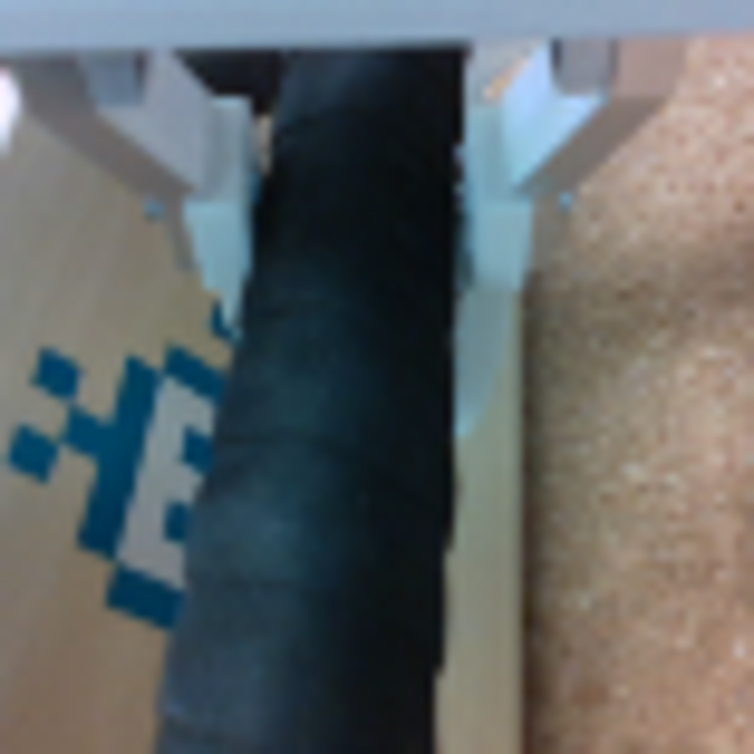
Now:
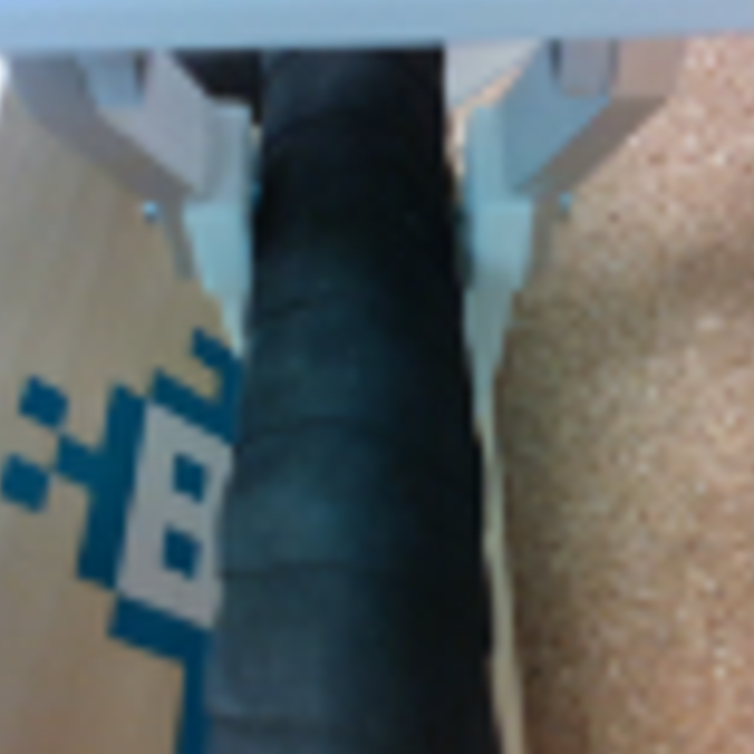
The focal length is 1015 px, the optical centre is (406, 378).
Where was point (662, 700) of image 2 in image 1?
out of view
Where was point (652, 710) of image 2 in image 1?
out of view
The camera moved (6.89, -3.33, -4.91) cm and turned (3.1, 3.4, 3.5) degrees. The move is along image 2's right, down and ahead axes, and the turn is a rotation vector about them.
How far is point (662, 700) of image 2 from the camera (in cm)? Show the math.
In image 1: out of view, so can't triangulate
Estimated depth ≈ 23.4 cm
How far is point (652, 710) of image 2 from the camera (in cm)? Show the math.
In image 1: out of view, so can't triangulate
Estimated depth ≈ 23.5 cm
